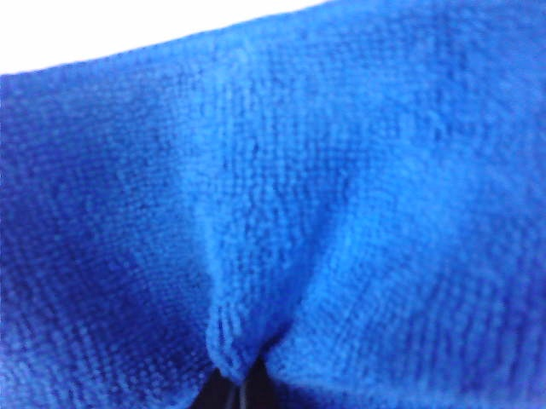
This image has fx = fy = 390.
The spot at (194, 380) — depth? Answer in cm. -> roughly 9.5 cm
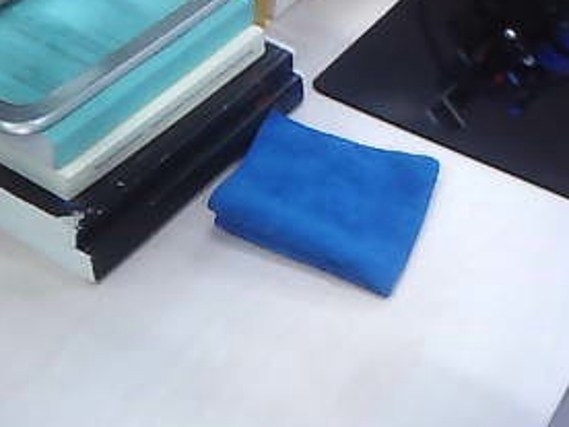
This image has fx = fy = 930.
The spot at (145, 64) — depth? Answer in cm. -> roughly 72.3 cm
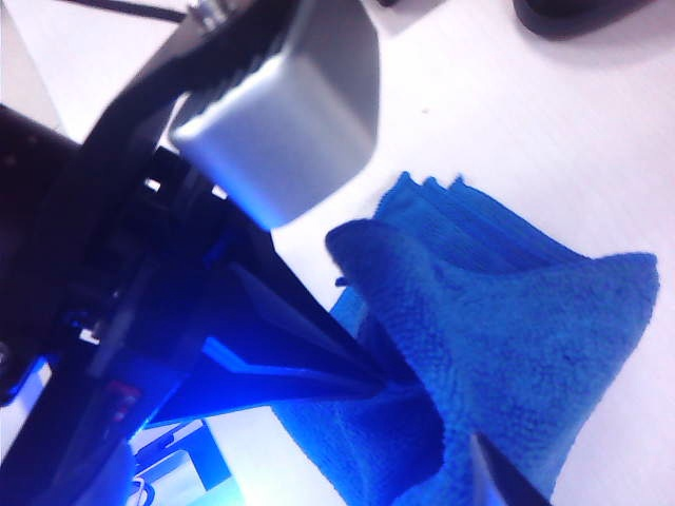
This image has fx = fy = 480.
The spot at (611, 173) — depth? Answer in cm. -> roughly 22.5 cm
